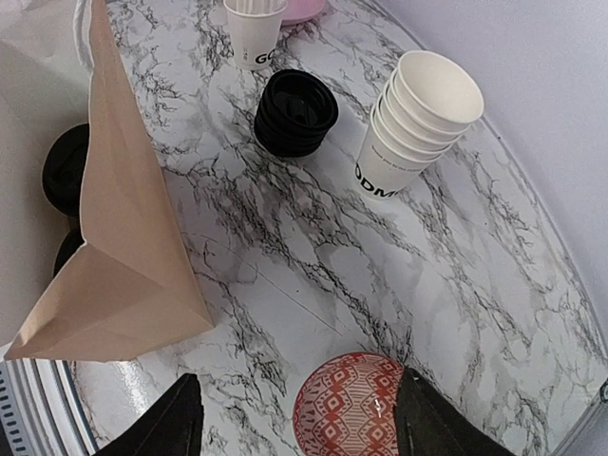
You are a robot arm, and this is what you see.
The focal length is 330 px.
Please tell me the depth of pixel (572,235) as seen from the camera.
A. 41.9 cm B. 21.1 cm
A
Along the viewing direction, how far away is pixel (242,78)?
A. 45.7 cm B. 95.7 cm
A
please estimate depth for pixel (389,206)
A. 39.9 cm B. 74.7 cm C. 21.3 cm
A
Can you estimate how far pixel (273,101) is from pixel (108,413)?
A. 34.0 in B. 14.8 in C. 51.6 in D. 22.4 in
B
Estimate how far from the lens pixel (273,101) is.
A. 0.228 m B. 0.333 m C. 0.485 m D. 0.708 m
B
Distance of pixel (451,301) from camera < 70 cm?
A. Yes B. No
A
